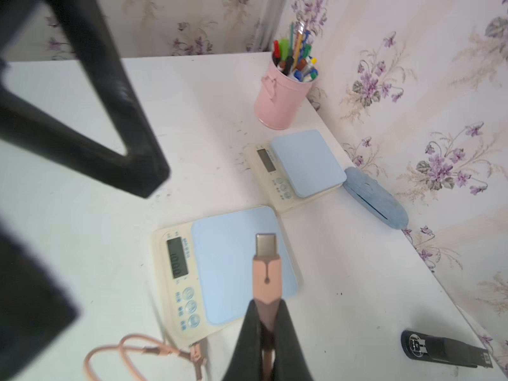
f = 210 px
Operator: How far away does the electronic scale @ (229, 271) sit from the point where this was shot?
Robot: 27.4 cm
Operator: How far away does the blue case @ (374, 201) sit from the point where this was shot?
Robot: 42.7 cm
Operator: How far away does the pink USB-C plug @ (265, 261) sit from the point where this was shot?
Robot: 7.6 cm
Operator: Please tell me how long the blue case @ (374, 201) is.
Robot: 15.7 cm
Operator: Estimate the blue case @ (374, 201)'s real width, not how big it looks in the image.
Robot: 5.5 cm
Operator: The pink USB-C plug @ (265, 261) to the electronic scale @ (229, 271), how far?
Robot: 21.6 cm
